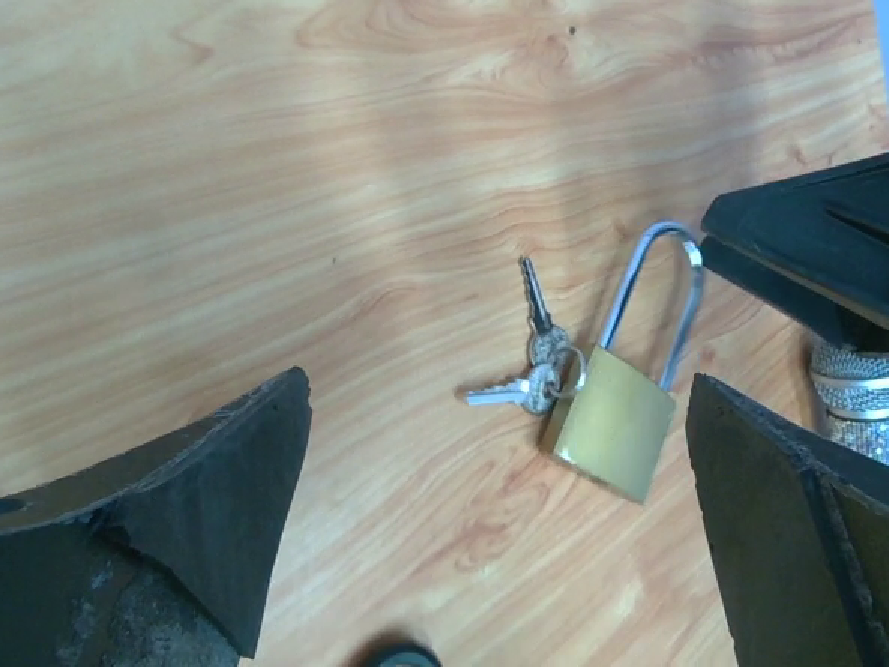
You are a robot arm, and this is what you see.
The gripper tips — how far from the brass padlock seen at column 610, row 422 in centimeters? 10.7
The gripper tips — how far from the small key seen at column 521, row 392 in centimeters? 8.8
